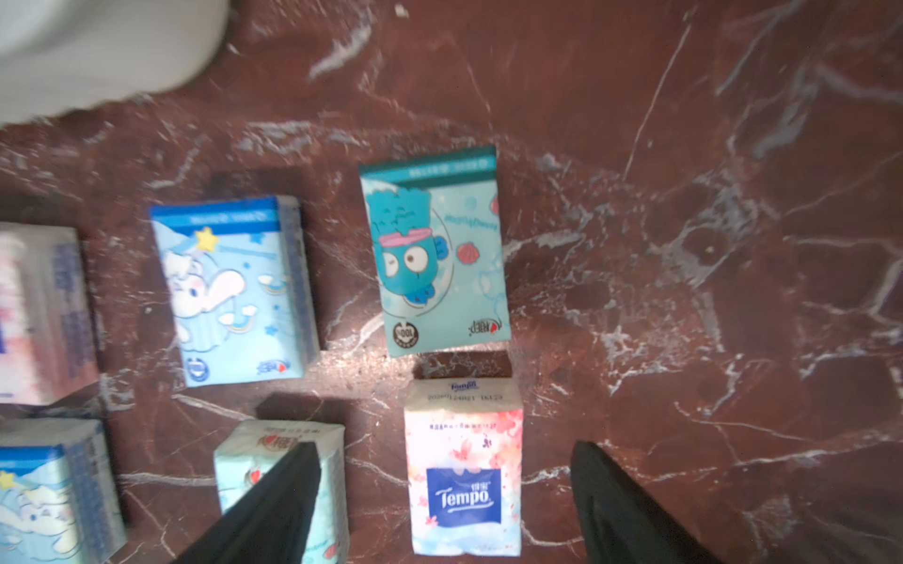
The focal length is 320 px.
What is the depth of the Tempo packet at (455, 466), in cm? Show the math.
Physical size ≈ 5.1 cm
Edges: (407, 466), (521, 466)
Size in pixels = 521 - 407 = 114 px
Distance = focal length · physical size / size in pixels = 320 · 5.1 / 114 = 14.3 cm
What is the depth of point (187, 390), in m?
0.171
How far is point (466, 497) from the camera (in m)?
0.144
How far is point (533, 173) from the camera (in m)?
0.144
